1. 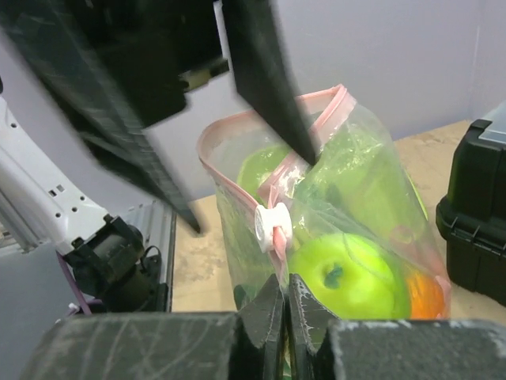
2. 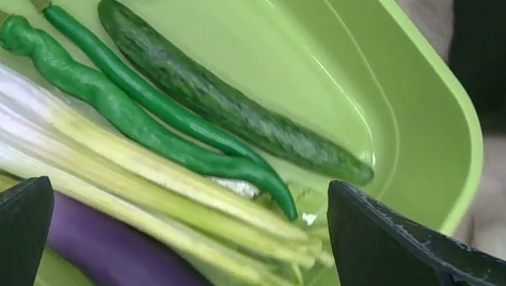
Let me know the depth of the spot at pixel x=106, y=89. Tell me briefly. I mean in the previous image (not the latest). Depth: 13.2cm.
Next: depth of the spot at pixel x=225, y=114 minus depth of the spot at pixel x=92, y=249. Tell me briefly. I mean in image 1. The gap is 27.8cm.
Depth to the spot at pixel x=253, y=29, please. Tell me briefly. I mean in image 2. It's about 34.6cm away.
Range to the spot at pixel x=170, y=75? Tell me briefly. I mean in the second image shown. I'd estimate 30.7cm.
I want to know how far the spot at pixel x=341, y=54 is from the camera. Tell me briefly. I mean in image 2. Maybe 34.8cm.
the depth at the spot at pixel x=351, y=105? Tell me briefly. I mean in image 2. I'd say 36.4cm.
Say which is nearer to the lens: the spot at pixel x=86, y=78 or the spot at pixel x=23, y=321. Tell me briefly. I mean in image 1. The closer one is the spot at pixel x=86, y=78.
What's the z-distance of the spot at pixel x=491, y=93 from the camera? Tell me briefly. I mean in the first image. It's roughly 70.1cm from the lens.
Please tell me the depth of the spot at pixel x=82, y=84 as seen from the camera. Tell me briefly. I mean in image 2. Estimated at 29.9cm.
